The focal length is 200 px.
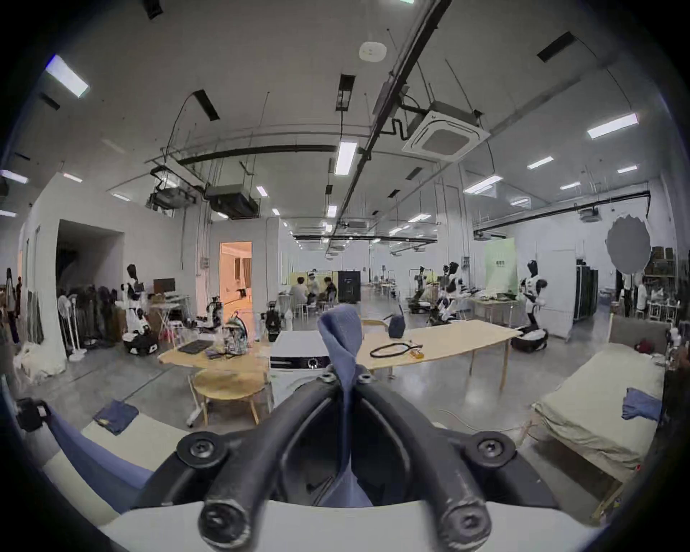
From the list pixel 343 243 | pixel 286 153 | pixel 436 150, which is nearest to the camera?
pixel 436 150

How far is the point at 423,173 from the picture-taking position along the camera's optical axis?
699.8cm

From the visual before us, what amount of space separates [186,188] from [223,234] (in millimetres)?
1926

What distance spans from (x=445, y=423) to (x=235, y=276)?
6.49 m

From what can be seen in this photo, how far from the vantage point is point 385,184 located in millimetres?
8225

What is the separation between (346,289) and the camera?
8.10m

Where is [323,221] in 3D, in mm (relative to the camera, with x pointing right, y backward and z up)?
(-947, -8822, 2407)

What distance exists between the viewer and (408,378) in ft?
8.04

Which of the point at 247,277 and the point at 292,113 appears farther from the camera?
the point at 247,277

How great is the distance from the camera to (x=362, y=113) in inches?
158.21

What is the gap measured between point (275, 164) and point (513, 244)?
298.49 inches

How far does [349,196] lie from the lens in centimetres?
596.8

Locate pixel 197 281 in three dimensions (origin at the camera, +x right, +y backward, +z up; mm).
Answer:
(-4305, -4971, -146)

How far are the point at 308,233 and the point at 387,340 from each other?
7594mm

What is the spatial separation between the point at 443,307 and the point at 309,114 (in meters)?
5.61

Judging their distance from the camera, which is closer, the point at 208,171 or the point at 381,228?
the point at 208,171

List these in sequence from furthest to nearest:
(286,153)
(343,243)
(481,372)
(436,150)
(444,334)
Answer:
1. (343,243)
2. (286,153)
3. (436,150)
4. (481,372)
5. (444,334)

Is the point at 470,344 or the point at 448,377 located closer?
the point at 470,344

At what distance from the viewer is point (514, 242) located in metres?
3.51

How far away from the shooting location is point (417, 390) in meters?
2.10

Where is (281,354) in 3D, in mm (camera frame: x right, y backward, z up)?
(-424, -1270, -524)

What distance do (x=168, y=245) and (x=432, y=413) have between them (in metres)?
6.88

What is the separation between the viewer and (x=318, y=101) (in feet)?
11.77
